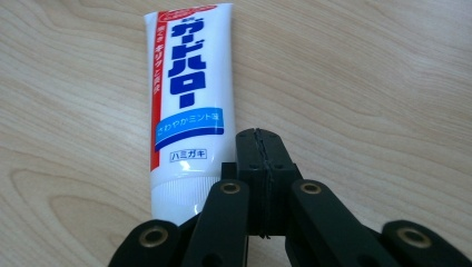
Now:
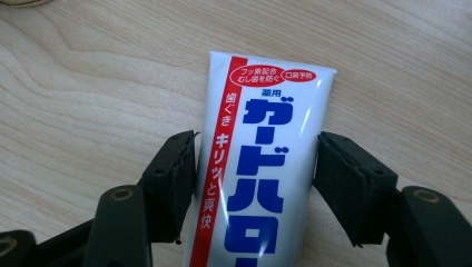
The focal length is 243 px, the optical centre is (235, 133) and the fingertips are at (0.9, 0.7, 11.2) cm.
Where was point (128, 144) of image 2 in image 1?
[111, 63]
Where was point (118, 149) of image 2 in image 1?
[104, 66]
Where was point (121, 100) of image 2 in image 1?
[112, 36]
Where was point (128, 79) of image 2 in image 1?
[119, 25]
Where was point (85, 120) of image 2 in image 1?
[84, 47]
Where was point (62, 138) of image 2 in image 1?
[64, 57]
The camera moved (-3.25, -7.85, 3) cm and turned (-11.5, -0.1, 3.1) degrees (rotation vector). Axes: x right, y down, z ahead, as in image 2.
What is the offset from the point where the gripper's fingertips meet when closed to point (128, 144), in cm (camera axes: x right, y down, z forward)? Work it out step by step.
In image 1: (111, 63)
Lens distortion: small
With the camera's turn undone = (111, 63) rotated by (11.5, 0.1, -3.1) degrees = (96, 14)
Disparity in y = 14 - 144 = -130 px
Pixels from centre = 14 - 133 = -119 px
Depth = (focal length * move down - pixels from centre * move ahead) / disparity = (243 * (-7.85) - (-119) * 3) / (-130) = (-1907.55 - (-357)) / (-130) = -1550.55 / (-130) = 11.9 cm
Right of the camera = (x - centre x) * depth / focal length = (128 - 235) * 11.9 / 243 = -5.2 cm
Down from the camera = (y - centre y) * depth / focal length = (144 - 133) * 11.9 / 243 = 0.5 cm
From the fingertips = (right, down, depth) - fingertips = (-5.2, 0.5, 11.9) - (0.9, 0.7, 11.2) = (-6.1, -0.2, 0.7) cm
Is that point where the fingertips would close? no
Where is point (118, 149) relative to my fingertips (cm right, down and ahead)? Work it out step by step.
In image 1: (104, 66)
Lens distortion: small
With the camera's turn undone = (104, 66) rotated by (11.5, 0.1, -3.1) degrees = (89, 18)
Disparity in y = 18 - 149 = -131 px
Pixels from centre = 18 - 133 = -115 px
Depth = (focal length * move down - pixels from centre * move ahead) / disparity = (243 * (-7.85) - (-115) * 3) / (-131) = (-1907.55 - (-345)) / (-131) = -1562.55 / (-131) = 11.9 cm
Right of the camera = (x - centre x) * depth / focal length = (118 - 235) * 11.9 / 243 = -5.7 cm
Down from the camera = (y - centre y) * depth / focal length = (149 - 133) * 11.9 / 243 = 0.8 cm
From the fingertips = (right, down, depth) - fingertips = (-5.7, 0.8, 11.9) - (0.9, 0.7, 11.2) = (-6.6, 0.1, 0.7) cm
Is that point where the fingertips would close? no
